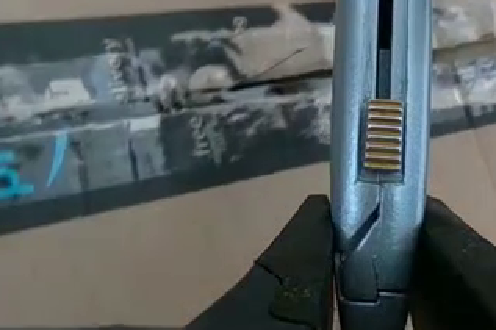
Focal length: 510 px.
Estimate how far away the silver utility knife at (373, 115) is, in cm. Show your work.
Physical size ≈ 1.8 cm
Endpoints: (332, 114), (427, 117)
Size in pixels = √((427 - 332)² + (117 - 114)²) = 95 px
Distance from the camera = focal length × physical size / size in pixels = 510 × 1.8 / 95 = 9.7 cm
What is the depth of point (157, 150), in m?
0.186
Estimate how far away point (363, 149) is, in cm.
9.2
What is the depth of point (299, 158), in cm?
20.8
